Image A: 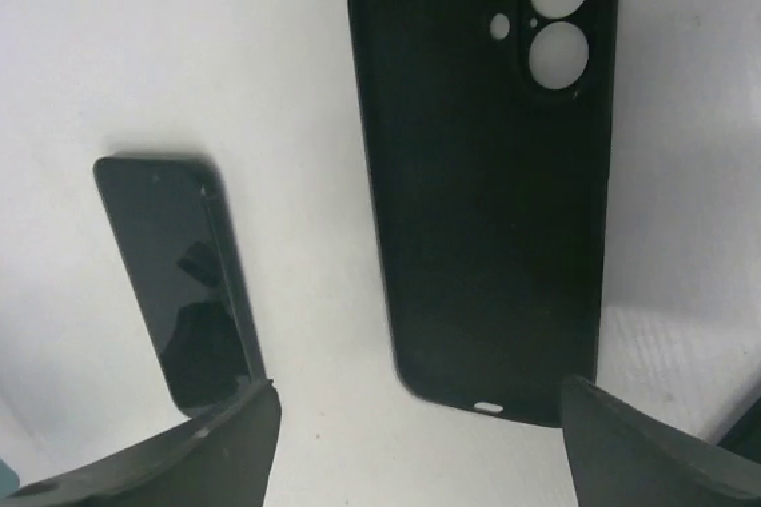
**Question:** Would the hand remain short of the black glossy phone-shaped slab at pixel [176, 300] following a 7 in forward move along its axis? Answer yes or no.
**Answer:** no

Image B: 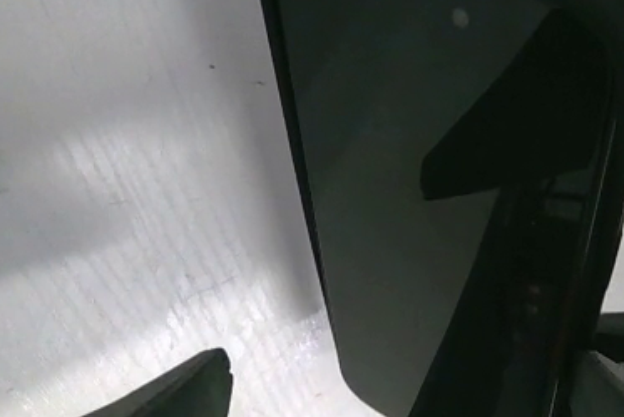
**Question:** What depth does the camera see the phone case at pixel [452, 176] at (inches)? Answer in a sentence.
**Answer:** The phone case at pixel [452, 176] sits about 5.3 in away.

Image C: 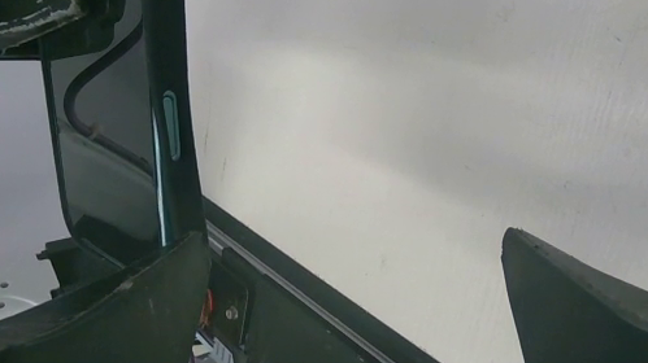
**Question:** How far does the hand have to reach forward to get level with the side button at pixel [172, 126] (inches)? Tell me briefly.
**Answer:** 1.0 in or so.

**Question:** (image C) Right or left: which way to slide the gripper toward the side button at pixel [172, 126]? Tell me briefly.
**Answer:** Left, I think.

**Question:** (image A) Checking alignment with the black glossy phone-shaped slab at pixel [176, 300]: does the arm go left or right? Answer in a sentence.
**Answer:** I'd say left.

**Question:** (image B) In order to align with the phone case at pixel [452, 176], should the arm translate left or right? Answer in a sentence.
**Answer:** That's right.

